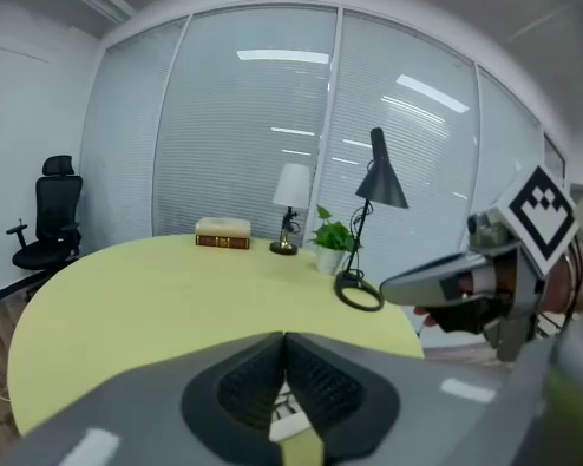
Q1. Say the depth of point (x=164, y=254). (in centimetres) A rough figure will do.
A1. Roughly 53 centimetres.

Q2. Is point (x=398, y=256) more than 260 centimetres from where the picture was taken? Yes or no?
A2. no

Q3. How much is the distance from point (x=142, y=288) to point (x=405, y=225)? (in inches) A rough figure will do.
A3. roughly 50 inches

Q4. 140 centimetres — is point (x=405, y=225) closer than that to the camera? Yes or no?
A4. yes

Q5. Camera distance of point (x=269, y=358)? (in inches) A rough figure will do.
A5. It's roughly 3 inches from the lens.

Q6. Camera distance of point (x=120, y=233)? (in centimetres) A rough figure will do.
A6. Roughly 113 centimetres.

